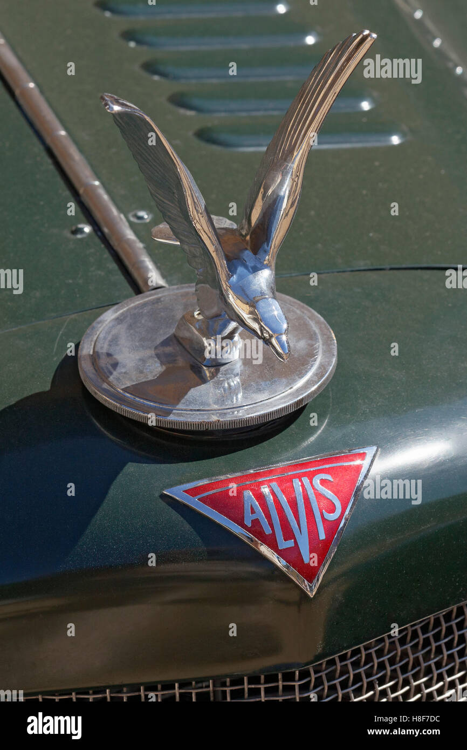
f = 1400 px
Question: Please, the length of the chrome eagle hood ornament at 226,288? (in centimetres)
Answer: 14.7

